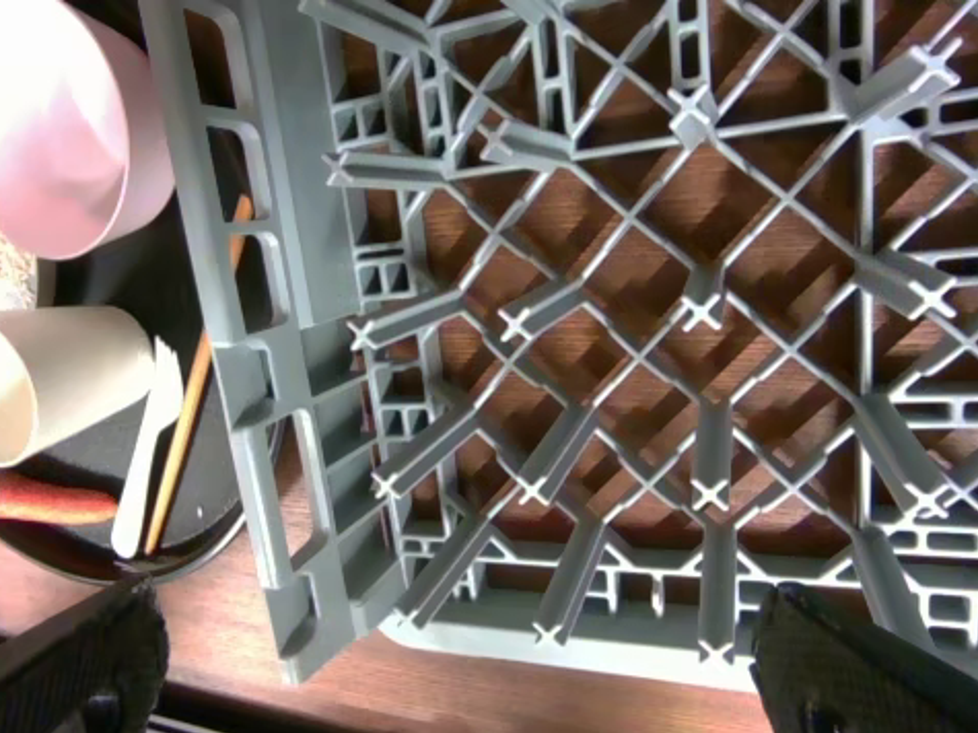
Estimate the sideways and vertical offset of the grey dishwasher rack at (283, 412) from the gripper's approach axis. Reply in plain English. The sideways and vertical offset from the gripper's axis to the grey dishwasher rack at (283, 412) is 0.070m to the left and 0.052m down.
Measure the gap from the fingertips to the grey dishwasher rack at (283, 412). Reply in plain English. Measured at the fingertips, my distance to the grey dishwasher rack at (283, 412) is 0.179m.
